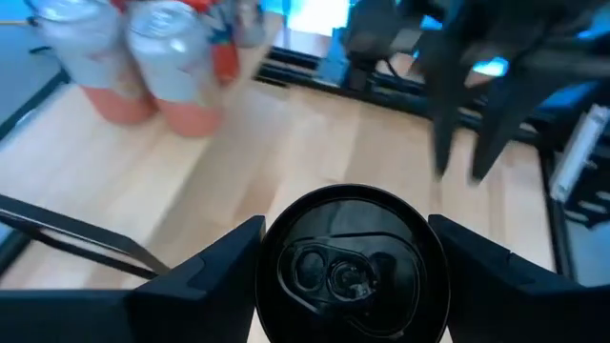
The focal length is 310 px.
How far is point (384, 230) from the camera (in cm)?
8.9
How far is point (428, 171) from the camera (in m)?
0.52
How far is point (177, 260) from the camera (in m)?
0.41
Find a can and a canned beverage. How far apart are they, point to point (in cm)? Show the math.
Can: pixel (251, 19), depth ≈ 40.3 cm
Canned beverage: pixel (166, 34), depth ≈ 25.3 cm
Difference across the image ≈ 9.8 cm
Depth difference = 40.3 - 25.3 = 15.0 cm
Straight-line distance = sqrt(difference across the image^2 + depth difference^2) = sqrt(9.8^2 + 15.0^2) = 17.9 cm
